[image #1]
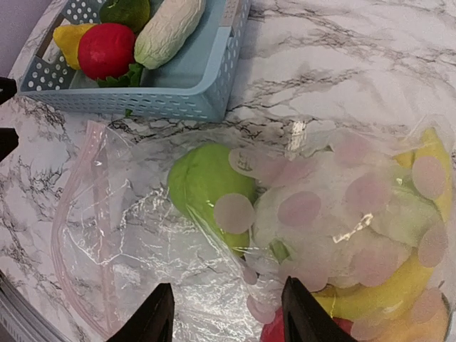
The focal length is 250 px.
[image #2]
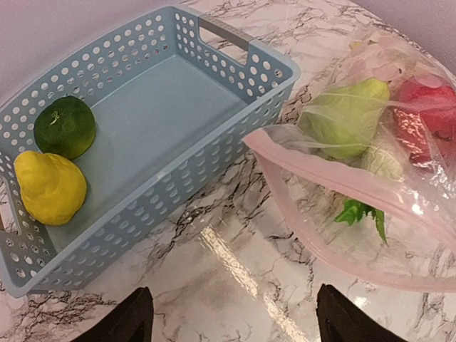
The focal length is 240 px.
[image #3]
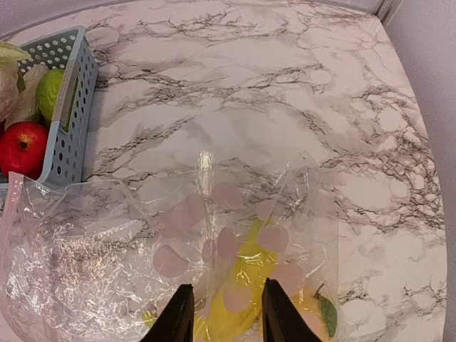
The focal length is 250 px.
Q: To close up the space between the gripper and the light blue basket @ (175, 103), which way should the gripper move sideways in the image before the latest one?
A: left
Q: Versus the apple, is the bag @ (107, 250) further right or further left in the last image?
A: right
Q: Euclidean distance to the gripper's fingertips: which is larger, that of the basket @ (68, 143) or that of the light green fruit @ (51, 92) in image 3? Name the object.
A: light green fruit
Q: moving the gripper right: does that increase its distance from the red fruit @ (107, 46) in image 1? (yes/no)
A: yes
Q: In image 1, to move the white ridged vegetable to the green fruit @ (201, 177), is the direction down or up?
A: down
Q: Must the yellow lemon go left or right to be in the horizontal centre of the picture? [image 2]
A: right
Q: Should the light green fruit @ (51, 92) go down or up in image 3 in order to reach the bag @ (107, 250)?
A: down
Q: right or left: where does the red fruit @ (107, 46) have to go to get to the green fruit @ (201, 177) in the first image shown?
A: right
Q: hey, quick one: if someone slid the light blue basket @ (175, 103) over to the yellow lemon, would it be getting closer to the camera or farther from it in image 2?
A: closer
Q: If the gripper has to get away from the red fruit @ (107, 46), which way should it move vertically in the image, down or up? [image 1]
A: down
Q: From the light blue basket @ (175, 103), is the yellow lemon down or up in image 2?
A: down
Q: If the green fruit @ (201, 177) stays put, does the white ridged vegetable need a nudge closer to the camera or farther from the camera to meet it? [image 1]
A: closer
